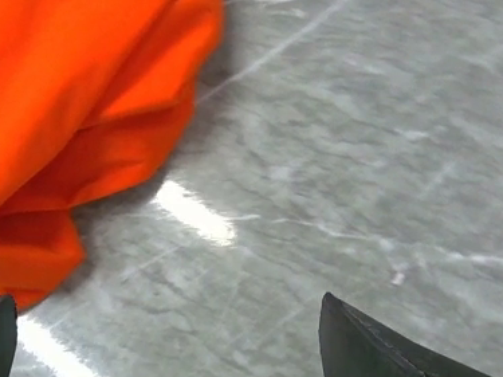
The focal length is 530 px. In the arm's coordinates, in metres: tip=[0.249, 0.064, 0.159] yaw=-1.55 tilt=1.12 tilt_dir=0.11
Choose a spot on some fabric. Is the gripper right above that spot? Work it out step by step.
Fabric: pixel (43, 51)
Where the gripper would land: (228, 341)
Offset right in the picture ≈ -0.086 m
Offset up in the picture ≈ 0.147 m
Picture right, in the arm's axes = (cos(yaw), sin(yaw)) = (cos(-1.55), sin(-1.55)) = (0.021, -1.000)
Picture up, in the arm's axes = (-sin(yaw), cos(yaw)) = (1.000, 0.021)
Move = offset right × picture right + offset up × picture up = -0.086 × (0.021, -1.000) + 0.147 × (1.000, 0.021) = (0.145, 0.089) m
Target = tip + move = (0.249, 0.064) + (0.145, 0.089) = (0.394, 0.153) m
Distance to move = √(0.145² + 0.089²) = 0.170 m
Lined up (within 0.02 m)? 0.170 ≥ 0.02, so no
